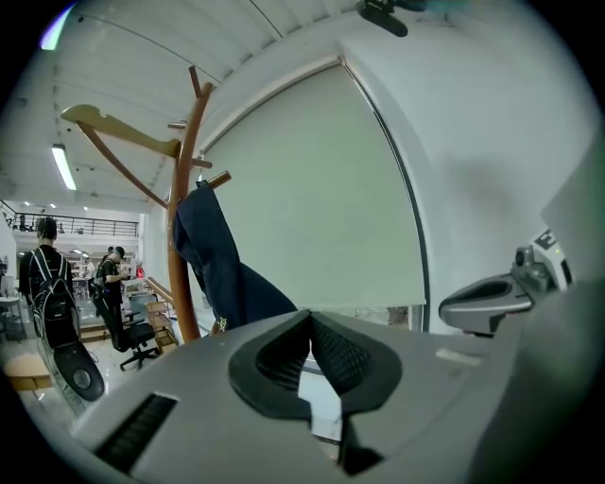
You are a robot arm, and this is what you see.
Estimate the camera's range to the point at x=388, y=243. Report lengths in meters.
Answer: Close to 0.575 m.
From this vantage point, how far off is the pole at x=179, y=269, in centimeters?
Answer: Approximately 18.5 cm.
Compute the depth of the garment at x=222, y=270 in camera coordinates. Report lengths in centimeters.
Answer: I'd say 15.6 cm.
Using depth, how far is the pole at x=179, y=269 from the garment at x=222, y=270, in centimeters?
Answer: 10.9 cm
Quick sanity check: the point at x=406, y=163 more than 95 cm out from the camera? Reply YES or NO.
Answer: NO.
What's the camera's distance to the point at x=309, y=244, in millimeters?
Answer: Around 754 mm.
